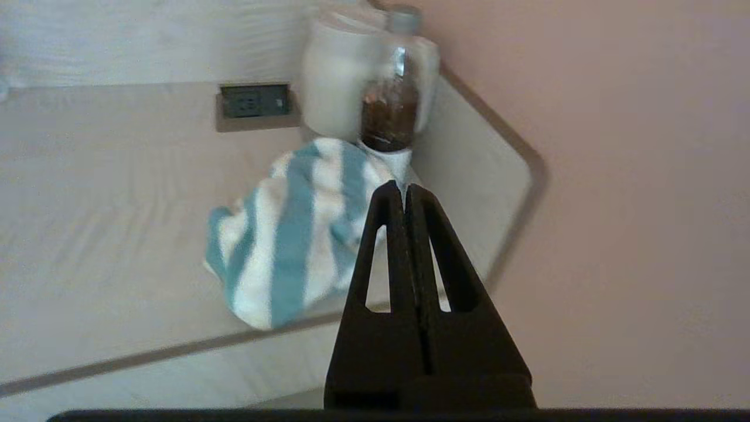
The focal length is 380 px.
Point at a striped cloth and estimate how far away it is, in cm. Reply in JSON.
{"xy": [282, 248], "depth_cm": 31.3}
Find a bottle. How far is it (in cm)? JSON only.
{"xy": [391, 91], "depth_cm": 37.8}
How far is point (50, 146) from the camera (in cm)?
49.2
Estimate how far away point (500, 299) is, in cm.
42.6
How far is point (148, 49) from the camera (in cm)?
59.5
